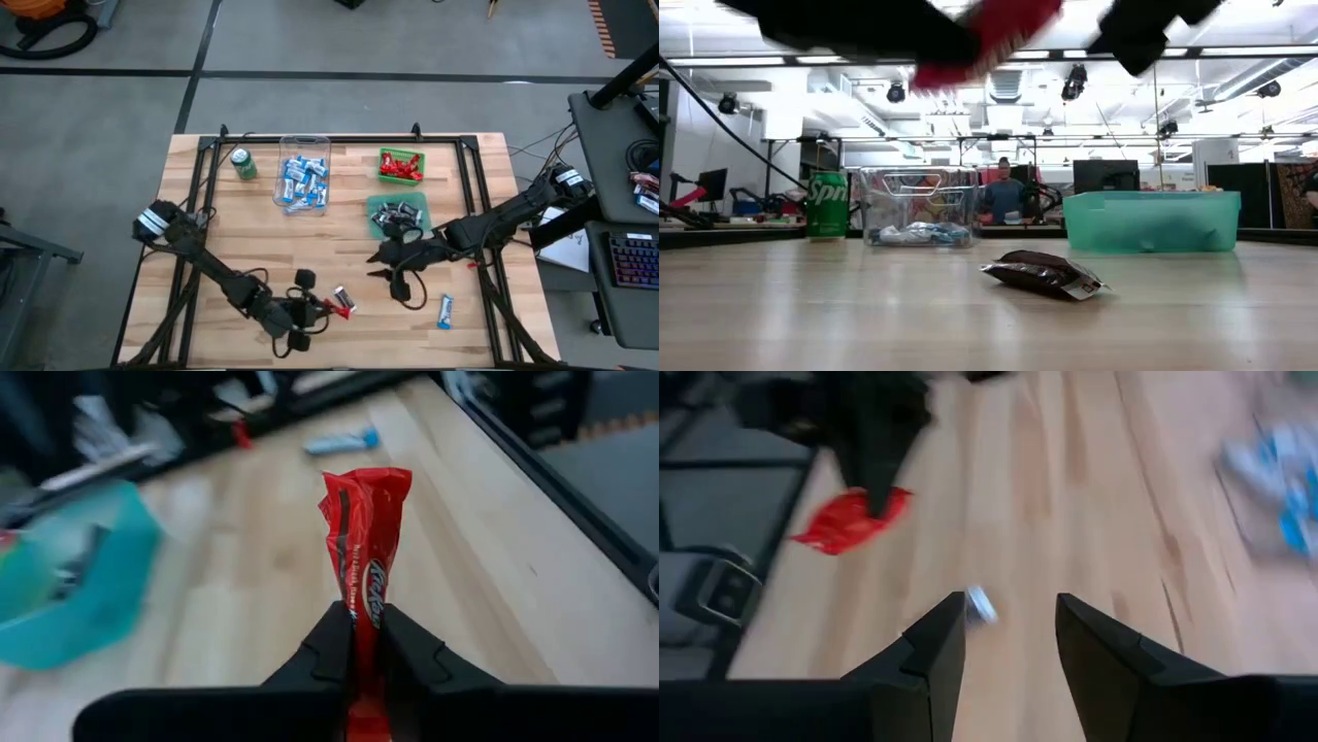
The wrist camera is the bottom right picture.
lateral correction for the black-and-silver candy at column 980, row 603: left
